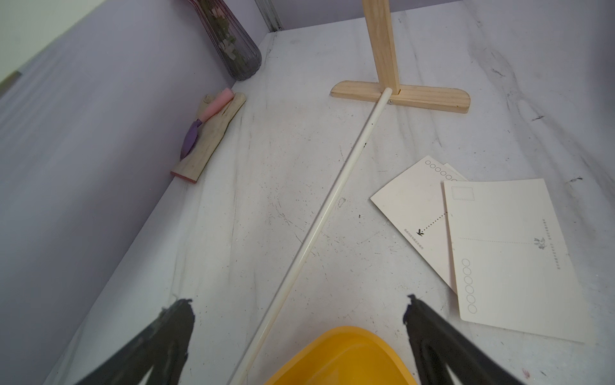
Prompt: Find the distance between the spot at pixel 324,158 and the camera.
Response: 0.37 metres or so.

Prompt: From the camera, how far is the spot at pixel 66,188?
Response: 0.41 metres from the camera.

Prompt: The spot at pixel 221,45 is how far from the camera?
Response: Looks like 0.53 metres.

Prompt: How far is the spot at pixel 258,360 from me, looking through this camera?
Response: The spot at pixel 258,360 sits about 0.28 metres away.

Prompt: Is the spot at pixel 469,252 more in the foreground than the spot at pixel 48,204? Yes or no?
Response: Yes.

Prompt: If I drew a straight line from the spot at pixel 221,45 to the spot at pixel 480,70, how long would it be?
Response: I'd say 0.53 metres.

